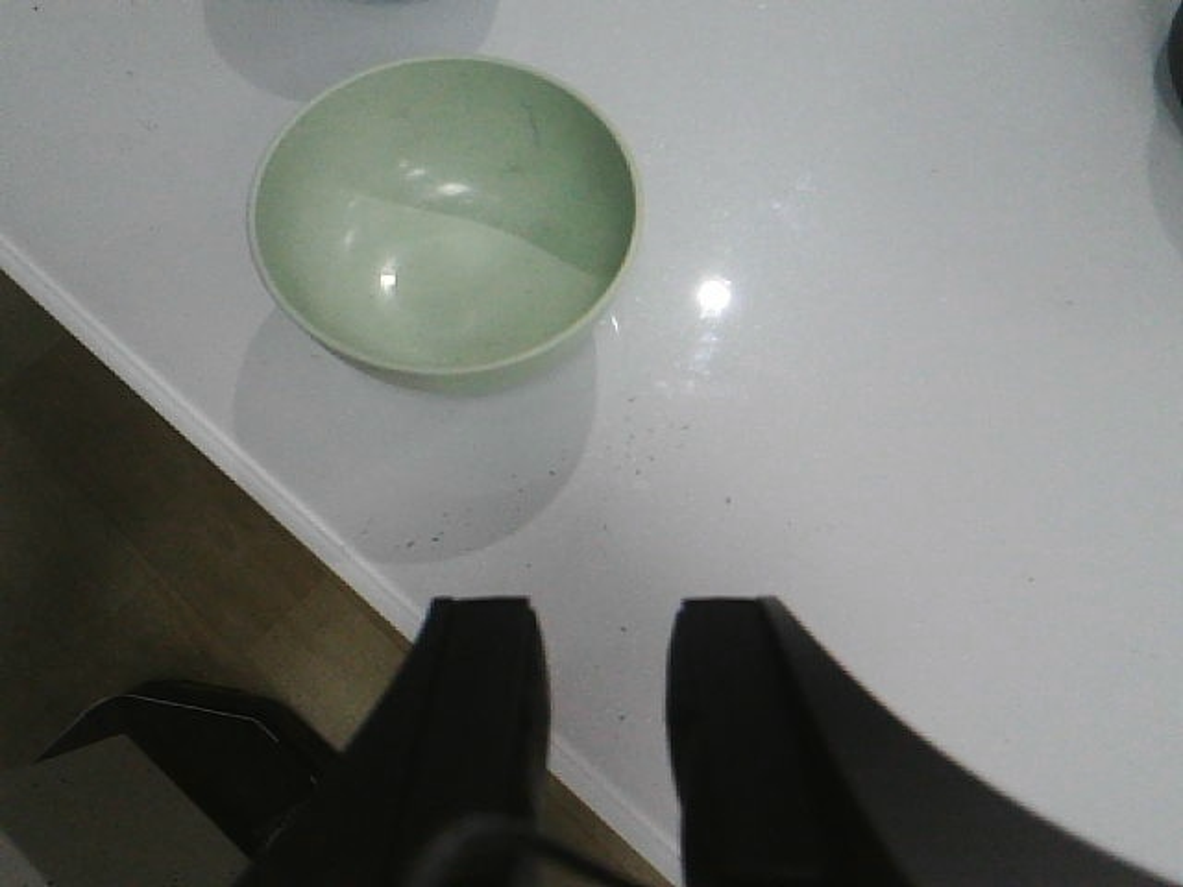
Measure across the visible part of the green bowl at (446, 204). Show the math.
Real size ≈ 12.8 cm
Opposite edges: (250, 217), (634, 217)
Size in pixels = 634 - 250 = 384 px
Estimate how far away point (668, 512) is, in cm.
33.3
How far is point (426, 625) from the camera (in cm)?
10.4
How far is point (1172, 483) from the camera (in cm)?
34.7
